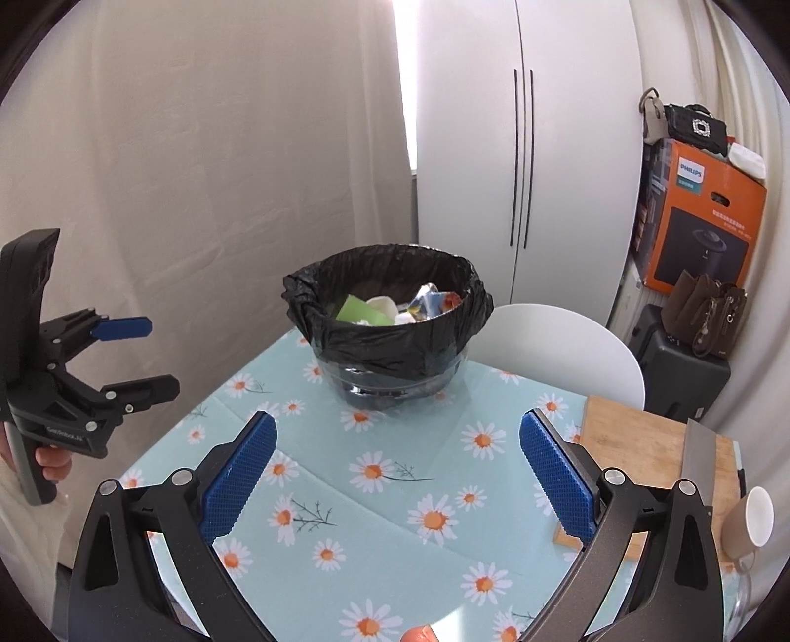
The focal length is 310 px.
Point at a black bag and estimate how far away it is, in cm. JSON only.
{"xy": [415, 350], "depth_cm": 33.1}
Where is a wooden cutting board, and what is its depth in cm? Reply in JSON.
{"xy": [637, 442], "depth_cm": 32.0}
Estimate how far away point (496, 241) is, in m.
1.28
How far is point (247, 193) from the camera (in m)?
0.65
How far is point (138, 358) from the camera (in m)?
0.50
